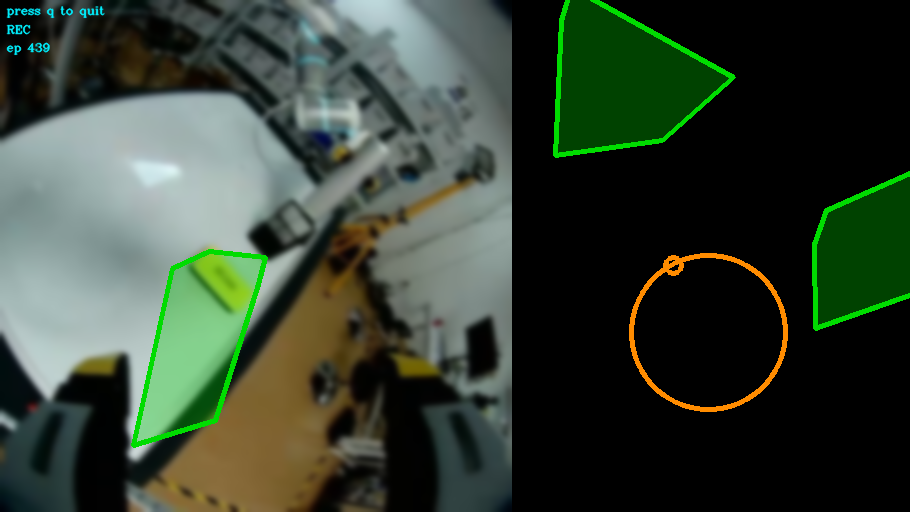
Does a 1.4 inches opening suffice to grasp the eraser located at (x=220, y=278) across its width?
no
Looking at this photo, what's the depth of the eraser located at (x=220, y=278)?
14.0 inches
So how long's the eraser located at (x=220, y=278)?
4.5 inches
